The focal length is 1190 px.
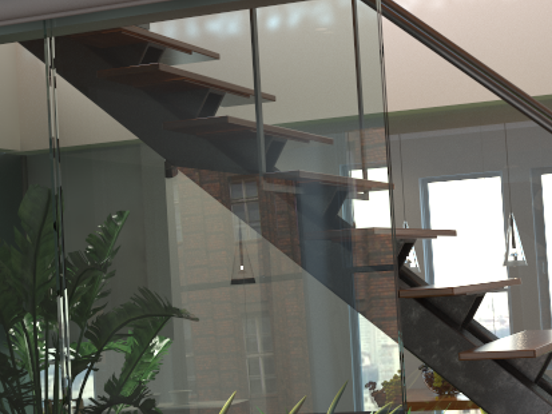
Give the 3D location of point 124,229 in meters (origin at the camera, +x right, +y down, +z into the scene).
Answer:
(-0.38, 0.06, 3.07)

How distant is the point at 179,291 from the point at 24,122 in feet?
2.08

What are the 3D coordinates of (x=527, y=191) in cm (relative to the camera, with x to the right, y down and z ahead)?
(110, -7, 512)

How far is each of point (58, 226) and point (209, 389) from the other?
0.60m

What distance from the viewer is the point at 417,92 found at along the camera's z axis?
204 inches

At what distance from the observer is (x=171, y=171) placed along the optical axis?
119 inches

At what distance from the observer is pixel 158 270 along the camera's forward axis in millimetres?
3025

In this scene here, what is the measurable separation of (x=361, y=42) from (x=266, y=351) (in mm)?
782

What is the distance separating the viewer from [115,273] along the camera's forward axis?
10.1 feet

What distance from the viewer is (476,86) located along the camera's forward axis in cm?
508

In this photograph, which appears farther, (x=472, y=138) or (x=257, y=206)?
(x=472, y=138)

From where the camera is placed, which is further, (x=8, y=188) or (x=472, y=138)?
(x=472, y=138)

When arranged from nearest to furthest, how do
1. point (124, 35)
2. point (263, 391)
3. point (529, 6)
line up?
point (263, 391) → point (124, 35) → point (529, 6)

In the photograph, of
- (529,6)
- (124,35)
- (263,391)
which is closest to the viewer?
(263,391)

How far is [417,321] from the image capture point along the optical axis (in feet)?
10.7

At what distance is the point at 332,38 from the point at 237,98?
0.94 feet

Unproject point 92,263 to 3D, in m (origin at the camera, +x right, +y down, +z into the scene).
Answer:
(-0.46, 0.15, 3.11)

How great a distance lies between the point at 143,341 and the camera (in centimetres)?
304

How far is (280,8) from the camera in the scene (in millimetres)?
2907

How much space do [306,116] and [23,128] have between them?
0.80 meters

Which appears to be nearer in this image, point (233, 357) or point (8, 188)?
point (233, 357)

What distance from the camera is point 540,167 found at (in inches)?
201

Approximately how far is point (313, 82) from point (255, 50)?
0.17m
